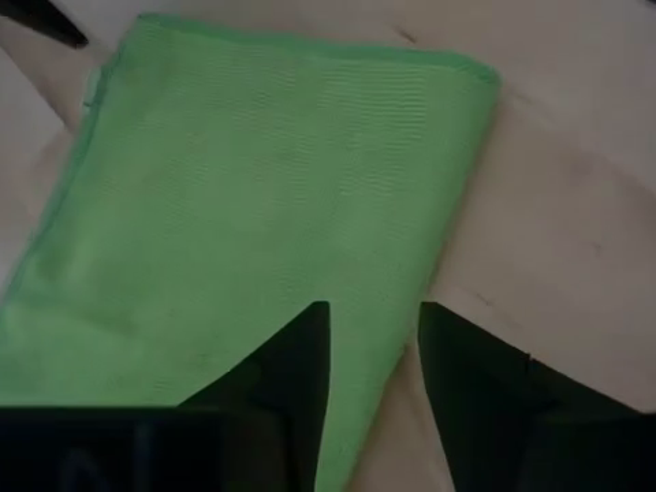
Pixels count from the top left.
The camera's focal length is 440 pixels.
Can you tell how far pixel (416, 148) is from the camera in centimeters? No need to be exact.

18

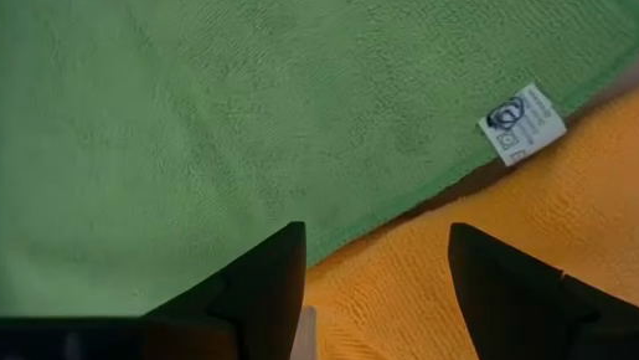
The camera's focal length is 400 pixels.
Can you tell how far pixel (278, 94) is from the camera in centimeters? No need to be exact.

17

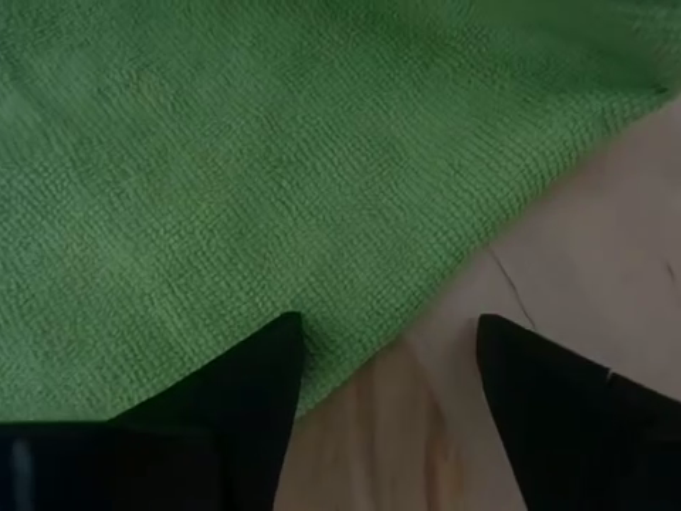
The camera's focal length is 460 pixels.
Can you tell how far pixel (277, 426) is from the camera in centimeters? No need to be exact.

8

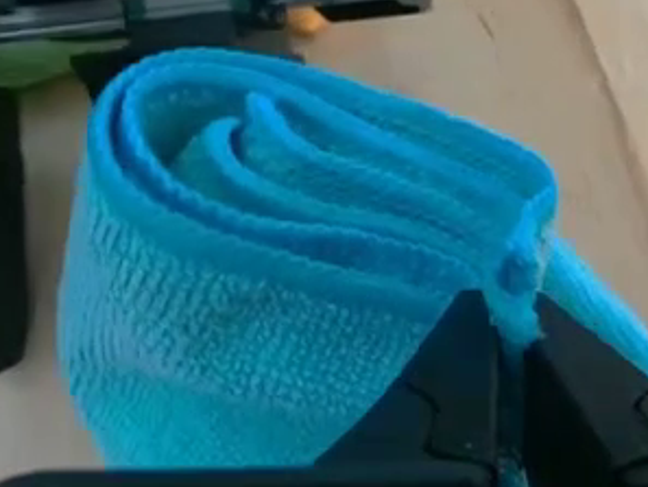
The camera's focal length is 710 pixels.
Can you tell how far pixel (241, 411) is from the camera in centimeters? No need to be exact.

12

